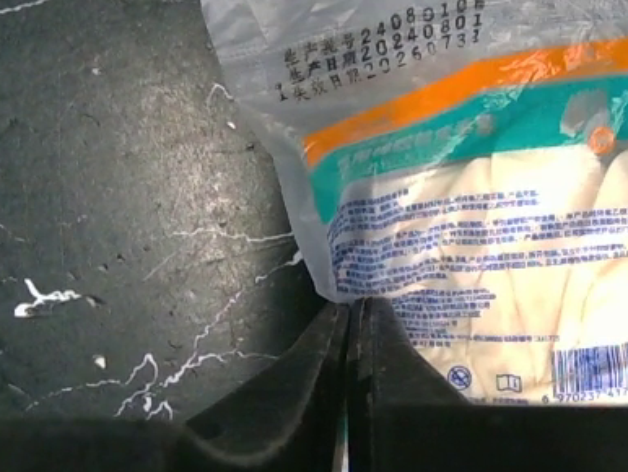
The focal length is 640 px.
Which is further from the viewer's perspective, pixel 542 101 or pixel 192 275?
pixel 192 275

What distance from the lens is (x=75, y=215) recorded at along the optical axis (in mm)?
149

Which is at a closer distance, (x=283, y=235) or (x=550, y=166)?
(x=550, y=166)

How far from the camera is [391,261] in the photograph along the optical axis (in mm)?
136

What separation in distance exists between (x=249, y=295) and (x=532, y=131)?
0.07m

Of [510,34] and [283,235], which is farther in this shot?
[283,235]

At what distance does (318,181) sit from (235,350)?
4.7cm

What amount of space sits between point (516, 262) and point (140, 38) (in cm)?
9.1

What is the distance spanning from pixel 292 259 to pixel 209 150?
0.03 m

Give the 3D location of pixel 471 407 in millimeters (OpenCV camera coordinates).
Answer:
(8, 9, 34)

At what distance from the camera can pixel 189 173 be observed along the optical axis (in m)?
0.14

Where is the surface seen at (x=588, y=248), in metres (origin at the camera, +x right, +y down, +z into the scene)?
(0.058, 0.003, 0.130)

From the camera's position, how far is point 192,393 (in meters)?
0.16

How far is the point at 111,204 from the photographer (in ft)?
0.49

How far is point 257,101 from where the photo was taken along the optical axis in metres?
0.14

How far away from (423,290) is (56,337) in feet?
0.29

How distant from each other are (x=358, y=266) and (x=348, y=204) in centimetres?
1.3

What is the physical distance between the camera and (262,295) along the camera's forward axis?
153 millimetres

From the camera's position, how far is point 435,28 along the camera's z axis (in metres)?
0.13

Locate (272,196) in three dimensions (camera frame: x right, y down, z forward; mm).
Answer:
(-9, -9, 146)

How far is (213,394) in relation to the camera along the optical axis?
0.16m
